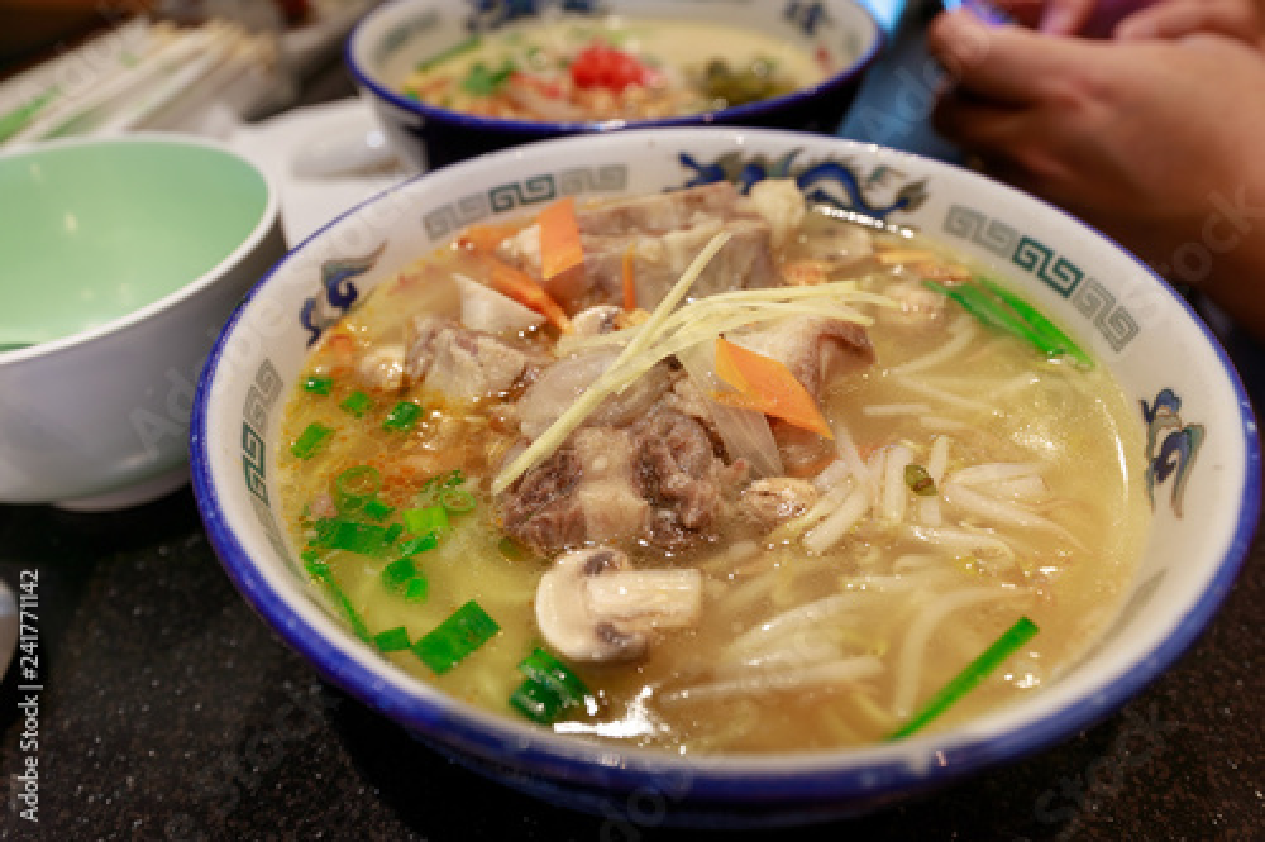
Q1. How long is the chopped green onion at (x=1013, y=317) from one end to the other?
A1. 0.043 m

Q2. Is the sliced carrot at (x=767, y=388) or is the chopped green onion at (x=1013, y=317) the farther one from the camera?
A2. the chopped green onion

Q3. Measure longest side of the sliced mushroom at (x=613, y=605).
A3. 0.029 m

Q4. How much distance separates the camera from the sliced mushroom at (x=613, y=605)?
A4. 0.192 m

